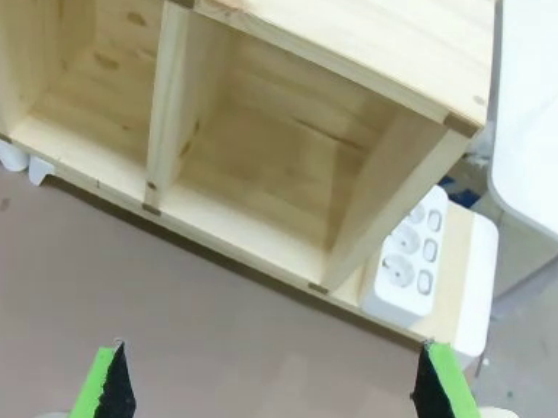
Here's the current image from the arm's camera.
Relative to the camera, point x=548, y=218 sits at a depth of 806 mm.
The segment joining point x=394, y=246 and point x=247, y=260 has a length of 158 mm.
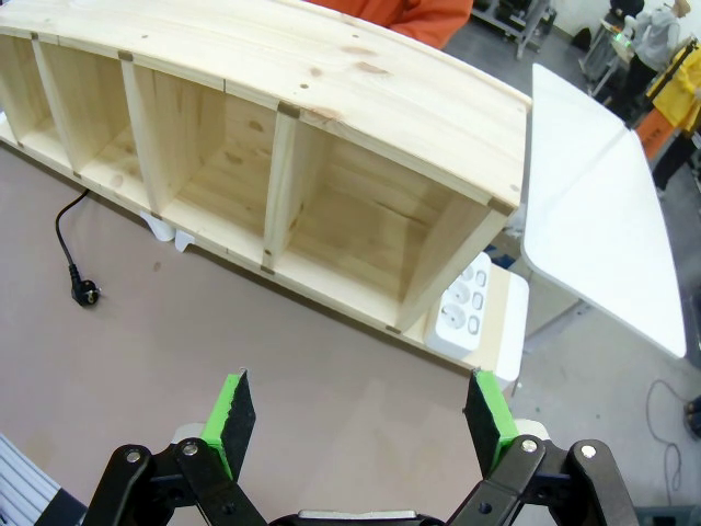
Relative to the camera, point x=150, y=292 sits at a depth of 538 mm.
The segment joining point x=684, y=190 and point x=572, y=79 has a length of 1936 mm.
